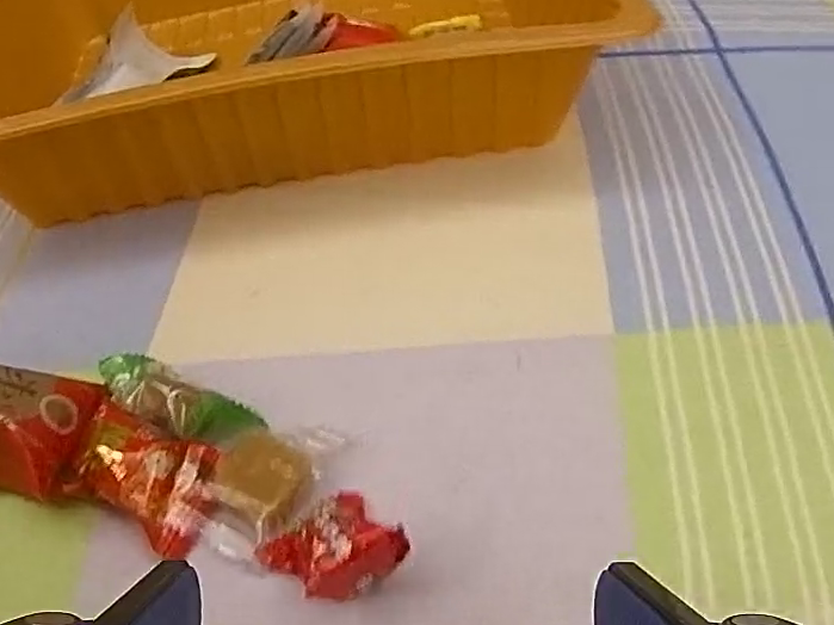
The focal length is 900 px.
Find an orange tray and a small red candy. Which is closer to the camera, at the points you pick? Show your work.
Orange tray: at (280, 143), depth ≈ 30.9 cm
Small red candy: at (334, 549), depth ≈ 20.2 cm
Depths: 20.2 < 30.9
Answer: small red candy
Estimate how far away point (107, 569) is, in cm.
22.6
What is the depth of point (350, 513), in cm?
21.0
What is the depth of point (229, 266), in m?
0.304
